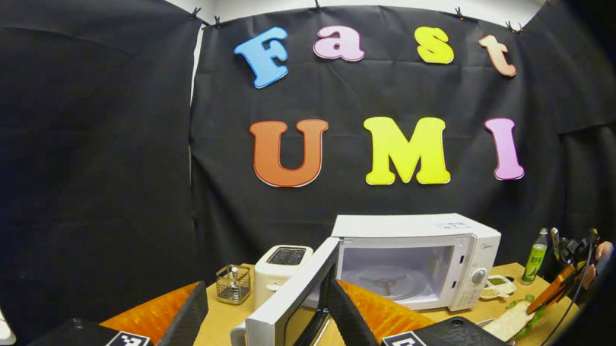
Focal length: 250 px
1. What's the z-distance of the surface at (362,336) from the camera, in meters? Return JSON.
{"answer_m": 0.081}
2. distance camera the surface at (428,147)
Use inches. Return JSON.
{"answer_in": 35.4}
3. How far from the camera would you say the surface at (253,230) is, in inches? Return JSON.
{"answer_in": 38.3}
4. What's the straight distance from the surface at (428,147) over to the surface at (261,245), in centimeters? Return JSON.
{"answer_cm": 82.6}
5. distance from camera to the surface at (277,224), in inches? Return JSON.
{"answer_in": 38.0}
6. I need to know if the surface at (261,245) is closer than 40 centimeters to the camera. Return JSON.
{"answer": false}
